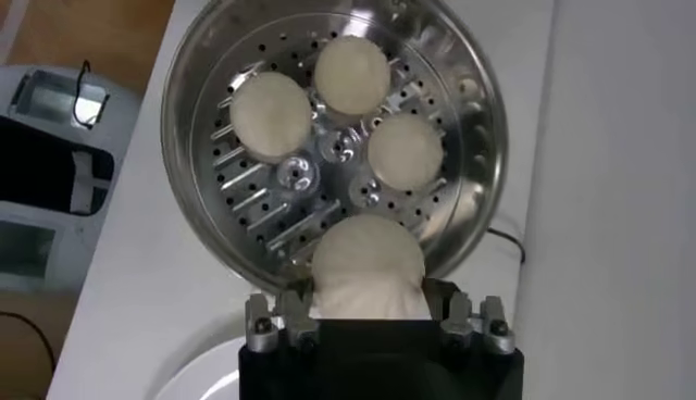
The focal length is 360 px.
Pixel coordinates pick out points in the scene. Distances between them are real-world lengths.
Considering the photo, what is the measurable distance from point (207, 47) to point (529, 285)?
54.0 cm

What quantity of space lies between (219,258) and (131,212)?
267 mm

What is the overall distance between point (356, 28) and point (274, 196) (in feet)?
0.650

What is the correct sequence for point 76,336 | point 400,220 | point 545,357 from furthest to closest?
point 545,357
point 76,336
point 400,220

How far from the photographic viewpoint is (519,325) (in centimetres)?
54.8

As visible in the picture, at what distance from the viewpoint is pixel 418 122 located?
0.349 m

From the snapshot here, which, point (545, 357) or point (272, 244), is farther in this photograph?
point (545, 357)

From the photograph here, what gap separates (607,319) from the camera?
0.426 metres

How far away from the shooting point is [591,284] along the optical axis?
1.501 ft

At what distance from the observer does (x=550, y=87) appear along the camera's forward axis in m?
0.601

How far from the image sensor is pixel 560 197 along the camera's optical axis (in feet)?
1.755

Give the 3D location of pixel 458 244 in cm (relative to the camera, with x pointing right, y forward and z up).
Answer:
(9.6, 32.3, -3.8)

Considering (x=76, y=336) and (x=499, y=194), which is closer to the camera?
(x=499, y=194)

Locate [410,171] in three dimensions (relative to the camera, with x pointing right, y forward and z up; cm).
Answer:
(5.7, 34.7, 3.0)

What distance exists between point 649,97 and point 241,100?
1.560 feet

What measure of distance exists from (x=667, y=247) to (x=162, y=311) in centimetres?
58.8

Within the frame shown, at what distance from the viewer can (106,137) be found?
0.940 meters

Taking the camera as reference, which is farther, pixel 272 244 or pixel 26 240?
pixel 26 240

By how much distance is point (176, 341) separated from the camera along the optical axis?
0.446m

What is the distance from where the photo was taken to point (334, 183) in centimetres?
36.4

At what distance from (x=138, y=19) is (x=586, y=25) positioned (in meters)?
1.341

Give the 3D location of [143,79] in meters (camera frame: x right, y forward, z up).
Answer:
(-0.709, 1.197, 0.412)

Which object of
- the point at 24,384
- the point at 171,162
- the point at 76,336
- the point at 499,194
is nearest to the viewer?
the point at 171,162
